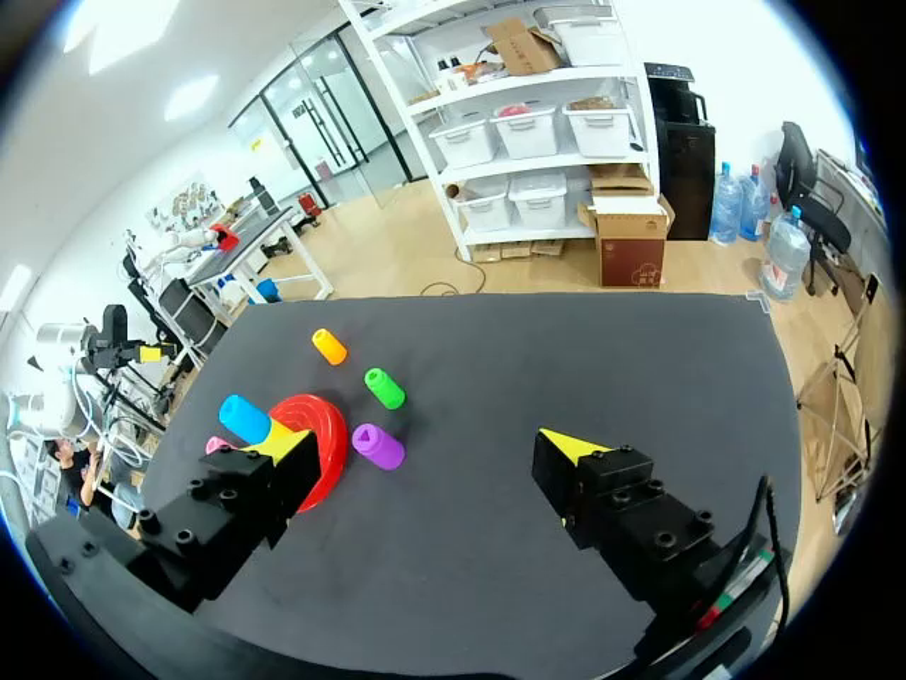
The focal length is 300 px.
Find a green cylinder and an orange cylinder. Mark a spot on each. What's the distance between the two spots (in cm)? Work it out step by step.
Green cylinder: at (382, 386), depth ≈ 33.5 cm
Orange cylinder: at (326, 343), depth ≈ 42.9 cm
Offset in the image plane ≈ 11.3 cm
Depth offset = 42.9 − 33.5 = 9.4 cm
Distance = √(offset in the image plane² + depth offset²) = √(11.3² + 9.4²) = 14.7 cm
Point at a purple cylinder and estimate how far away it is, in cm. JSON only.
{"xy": [373, 442], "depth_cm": 27.0}
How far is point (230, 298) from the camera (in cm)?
305.7
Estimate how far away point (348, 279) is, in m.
2.312
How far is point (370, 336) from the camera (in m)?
0.462
